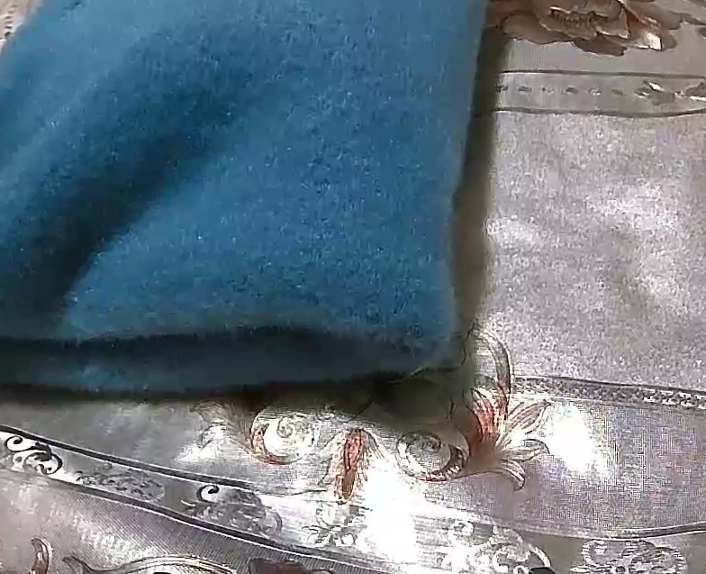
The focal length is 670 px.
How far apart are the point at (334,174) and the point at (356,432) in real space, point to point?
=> They're about 0.071 m apart.
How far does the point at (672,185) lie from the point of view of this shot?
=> Depth: 0.237 m.
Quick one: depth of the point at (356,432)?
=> Close to 0.186 m.
